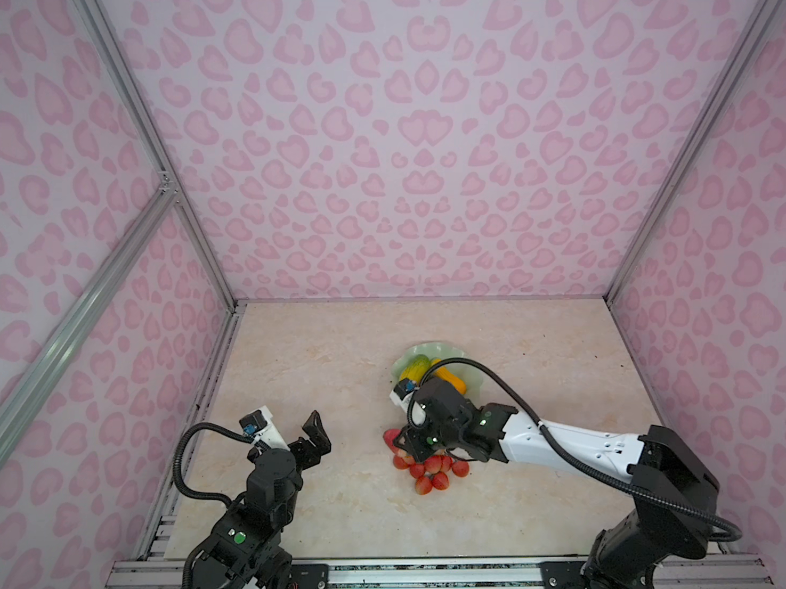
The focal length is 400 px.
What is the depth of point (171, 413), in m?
0.985
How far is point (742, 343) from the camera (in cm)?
81.1
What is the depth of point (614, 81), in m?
0.824
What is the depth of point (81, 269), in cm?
71.4
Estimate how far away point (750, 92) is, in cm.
77.5
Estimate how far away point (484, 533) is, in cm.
81.1
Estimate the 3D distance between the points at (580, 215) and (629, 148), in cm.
18.6
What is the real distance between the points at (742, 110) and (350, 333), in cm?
100.7
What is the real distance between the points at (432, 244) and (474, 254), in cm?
12.8
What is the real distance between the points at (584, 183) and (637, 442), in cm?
73.3
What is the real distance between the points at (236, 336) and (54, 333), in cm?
52.8
